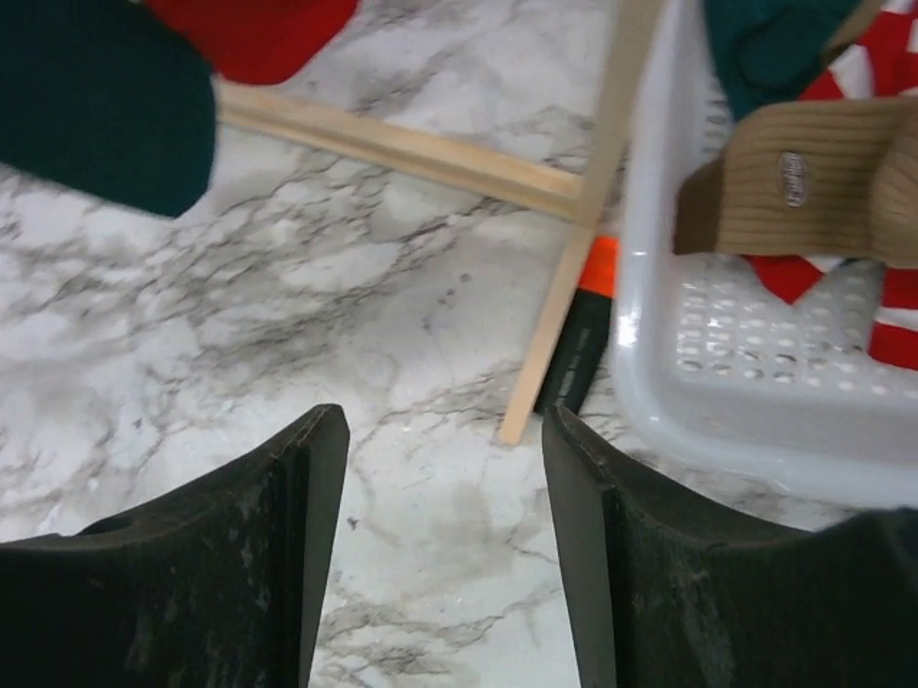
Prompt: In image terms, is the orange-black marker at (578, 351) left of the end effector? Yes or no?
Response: no

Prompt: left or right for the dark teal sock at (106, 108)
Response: left

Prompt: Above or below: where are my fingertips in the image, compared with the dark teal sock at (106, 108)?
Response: below

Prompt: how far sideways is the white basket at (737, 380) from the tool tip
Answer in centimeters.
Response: 15.4 cm to the right

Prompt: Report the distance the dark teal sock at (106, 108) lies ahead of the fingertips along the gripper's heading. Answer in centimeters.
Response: 9.8 cm

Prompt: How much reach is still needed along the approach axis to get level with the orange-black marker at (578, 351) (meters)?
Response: 0.113 m

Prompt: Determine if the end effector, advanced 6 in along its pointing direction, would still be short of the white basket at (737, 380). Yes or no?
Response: no

